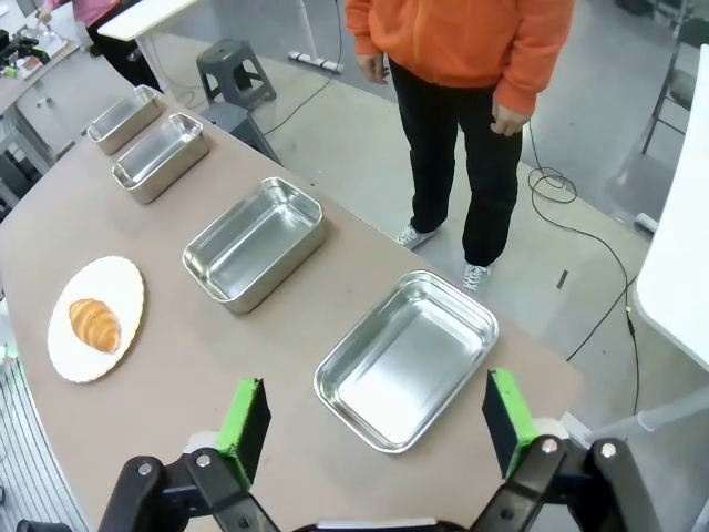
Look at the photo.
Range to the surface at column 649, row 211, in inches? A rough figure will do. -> The surface at column 649, row 211 sits about 59 in away.
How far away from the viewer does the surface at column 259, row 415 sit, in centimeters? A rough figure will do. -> Approximately 13 cm.
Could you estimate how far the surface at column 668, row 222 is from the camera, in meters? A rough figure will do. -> Somewhere near 0.49 m.
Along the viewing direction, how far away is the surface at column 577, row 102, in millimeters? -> Approximately 1912 mm.
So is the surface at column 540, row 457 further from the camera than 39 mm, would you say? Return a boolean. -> true
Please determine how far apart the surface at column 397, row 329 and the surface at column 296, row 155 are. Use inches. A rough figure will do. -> 68 in or so.
